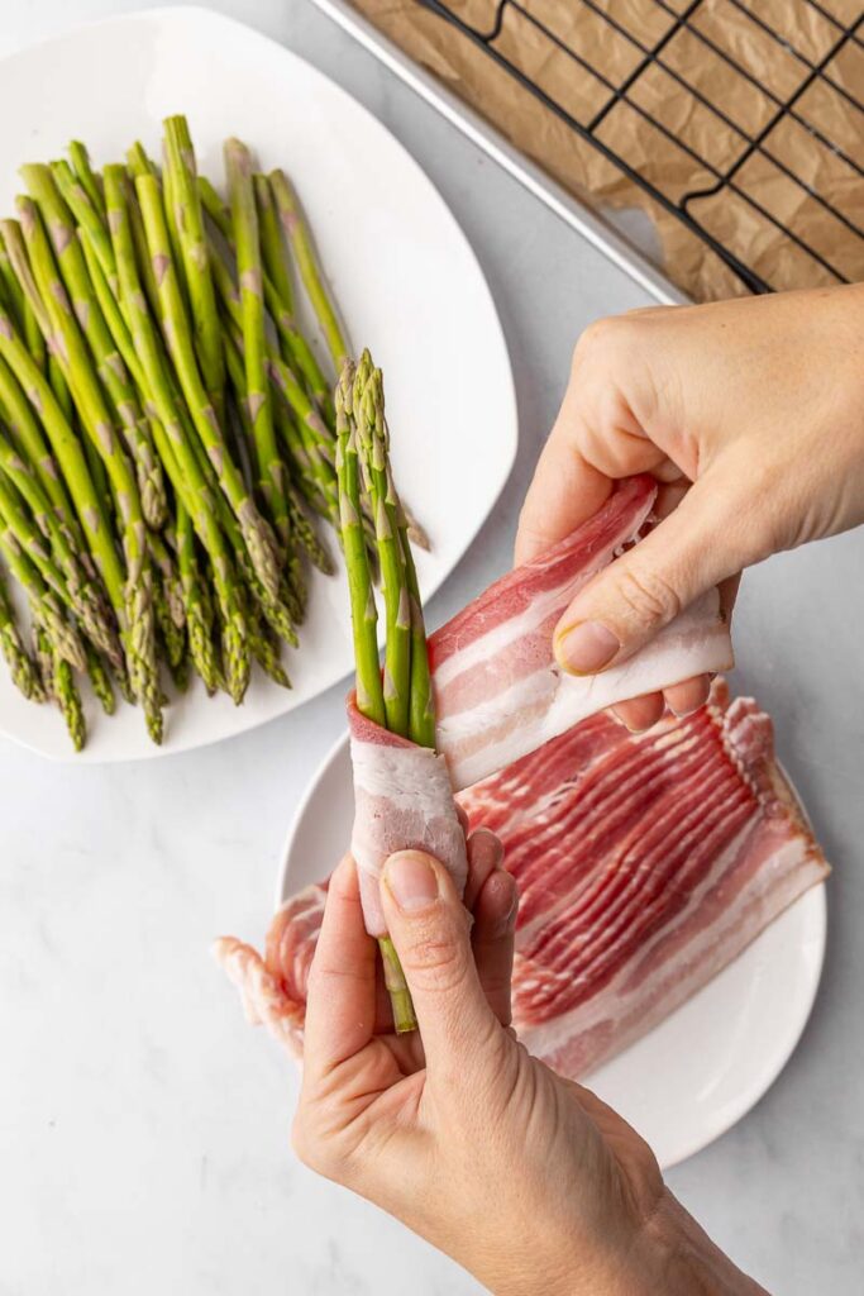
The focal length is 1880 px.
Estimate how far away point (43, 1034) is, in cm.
67.7
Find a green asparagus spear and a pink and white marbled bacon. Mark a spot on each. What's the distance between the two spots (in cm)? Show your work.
Green asparagus spear: pixel (117, 480), depth: about 64.4 cm
Pink and white marbled bacon: pixel (609, 877), depth: about 67.0 cm
Gap in the image plane: about 22.1 cm
Depth gap = 67.0 - 64.4 = 2.6 cm
Distance = sqrt(gap in the image plane^2 + depth gap^2) = sqrt(22.1^2 + 2.6^2) = 22.3 cm
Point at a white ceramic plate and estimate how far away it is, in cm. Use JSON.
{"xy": [688, 1040], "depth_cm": 65.3}
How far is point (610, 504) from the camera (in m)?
0.577
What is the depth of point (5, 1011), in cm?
67.8
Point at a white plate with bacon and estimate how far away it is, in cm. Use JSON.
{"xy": [726, 1004], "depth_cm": 65.3}
